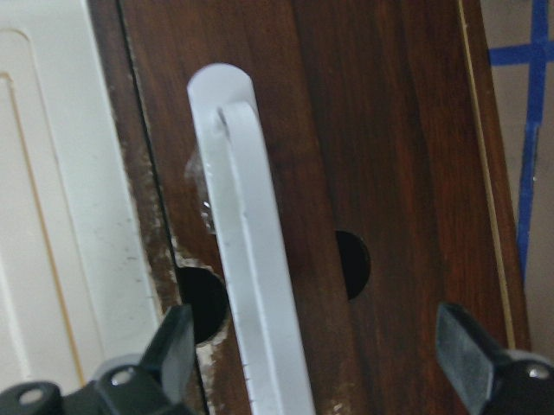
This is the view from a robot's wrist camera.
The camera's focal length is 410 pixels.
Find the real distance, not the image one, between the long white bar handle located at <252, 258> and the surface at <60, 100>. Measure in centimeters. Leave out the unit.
12.1
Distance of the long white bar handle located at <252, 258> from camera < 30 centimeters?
yes
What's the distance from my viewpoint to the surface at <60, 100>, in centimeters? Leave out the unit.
19.1
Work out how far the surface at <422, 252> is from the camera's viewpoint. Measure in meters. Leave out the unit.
0.225
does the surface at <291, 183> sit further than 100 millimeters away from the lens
yes
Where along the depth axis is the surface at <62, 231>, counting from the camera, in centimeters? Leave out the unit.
19.3
